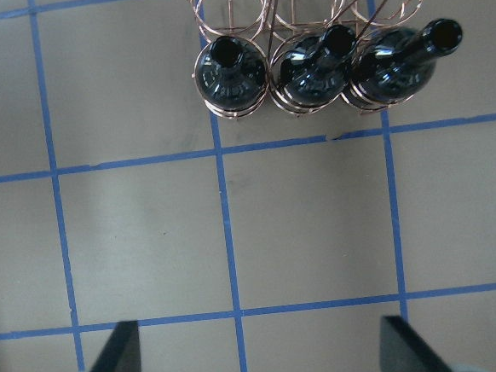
How far must the fingertips go to be at the bottle located at <393, 66>?
31 cm
